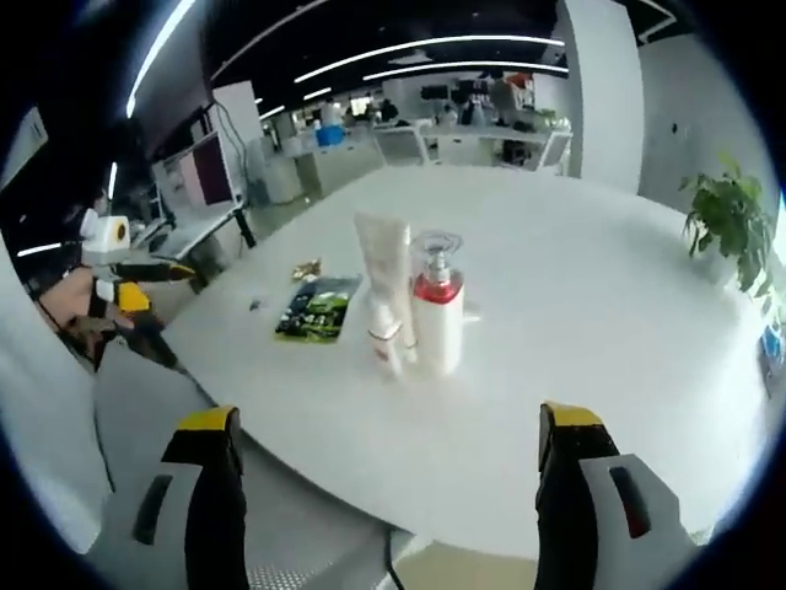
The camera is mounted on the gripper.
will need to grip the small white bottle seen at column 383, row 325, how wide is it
It's about 3.0 centimeters across.
